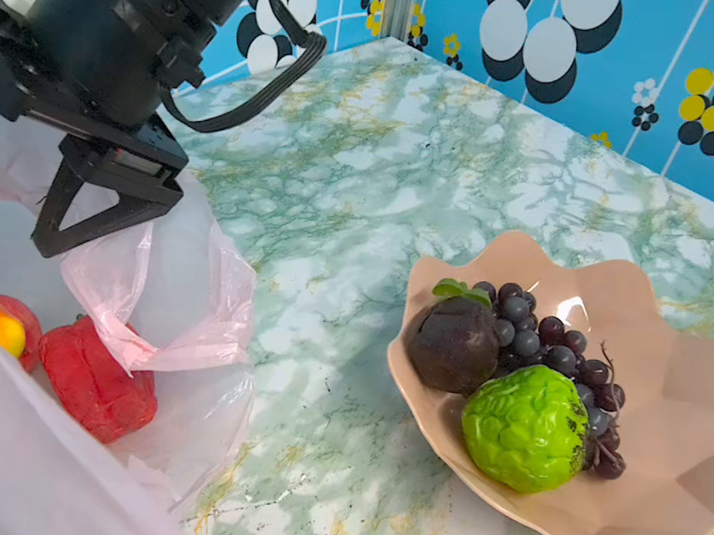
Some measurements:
[request] Which horizontal direction in the frame leads the bumpy green fruit located at (522, 416) to the bowl located at (697, 479)?
a: right
b: left
[reply] a
[request] Does the bumpy green fruit located at (522, 416) measure wider than 4 centimeters?
a: Yes
b: No
[reply] a
